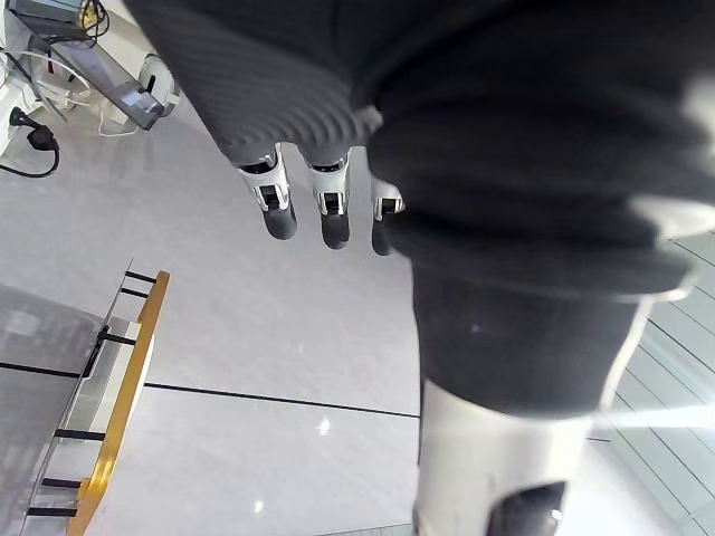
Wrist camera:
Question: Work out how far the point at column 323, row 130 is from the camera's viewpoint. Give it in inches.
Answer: About 3 inches.

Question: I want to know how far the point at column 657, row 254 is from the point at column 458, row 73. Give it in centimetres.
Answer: About 4 centimetres.

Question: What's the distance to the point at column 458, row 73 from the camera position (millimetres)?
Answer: About 47 millimetres.

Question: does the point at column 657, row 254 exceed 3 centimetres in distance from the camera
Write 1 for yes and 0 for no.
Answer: 1

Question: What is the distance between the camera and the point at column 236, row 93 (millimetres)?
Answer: About 66 millimetres.

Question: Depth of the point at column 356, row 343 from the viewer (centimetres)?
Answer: About 95 centimetres.

